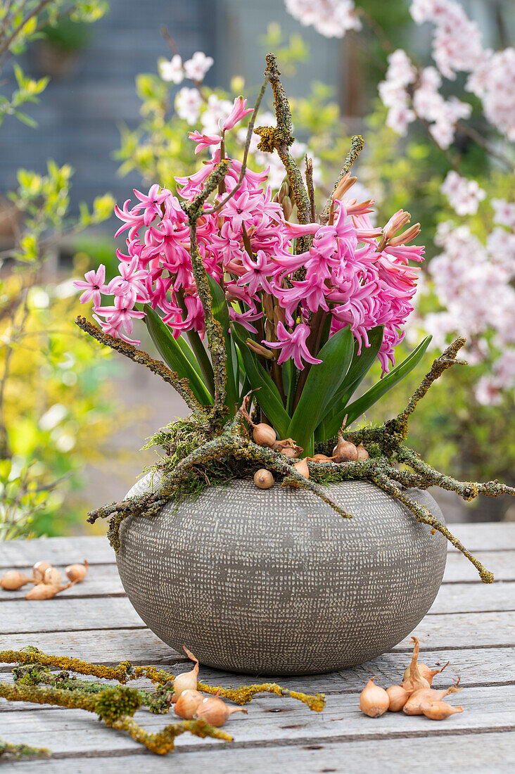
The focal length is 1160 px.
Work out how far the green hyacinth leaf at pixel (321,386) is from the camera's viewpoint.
The camera is 85.7cm from the green hyacinth leaf at pixel (321,386).
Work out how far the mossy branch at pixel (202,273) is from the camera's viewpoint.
The camera is 84.3cm from the mossy branch at pixel (202,273).
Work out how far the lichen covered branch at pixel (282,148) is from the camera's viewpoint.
The camera is 87.8cm from the lichen covered branch at pixel (282,148).
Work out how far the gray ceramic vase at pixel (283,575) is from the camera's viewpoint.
The camera is 82.2cm from the gray ceramic vase at pixel (283,575).
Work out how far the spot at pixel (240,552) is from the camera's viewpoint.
The camera is 82.7cm from the spot at pixel (240,552).
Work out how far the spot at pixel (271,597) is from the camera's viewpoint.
The camera is 82.3cm from the spot at pixel (271,597).
